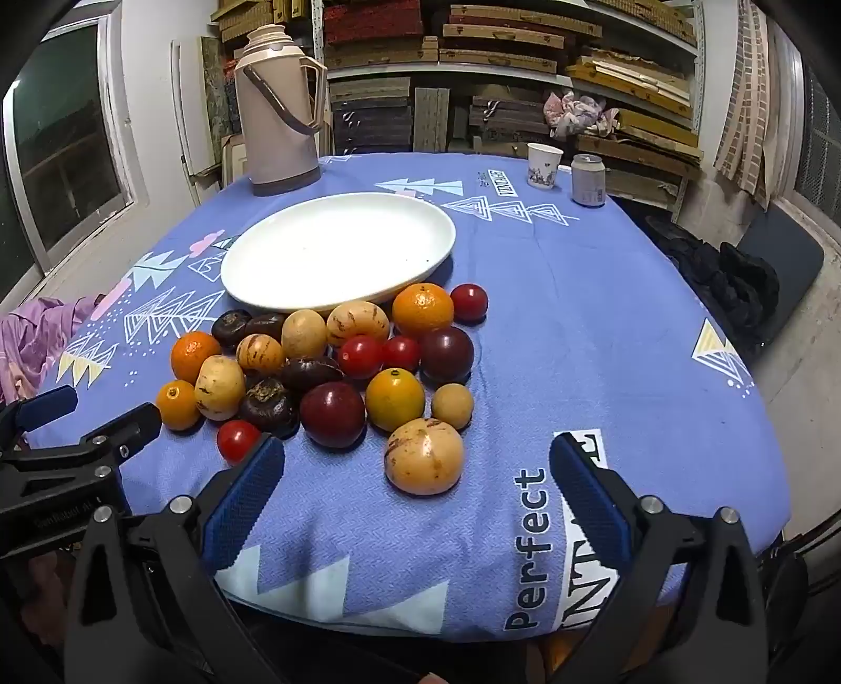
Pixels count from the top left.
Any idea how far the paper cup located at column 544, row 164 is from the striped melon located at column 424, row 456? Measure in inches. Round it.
23
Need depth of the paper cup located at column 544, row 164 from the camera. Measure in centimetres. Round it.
51
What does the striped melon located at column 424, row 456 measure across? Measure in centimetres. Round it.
4
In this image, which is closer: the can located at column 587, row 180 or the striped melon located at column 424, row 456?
striped melon
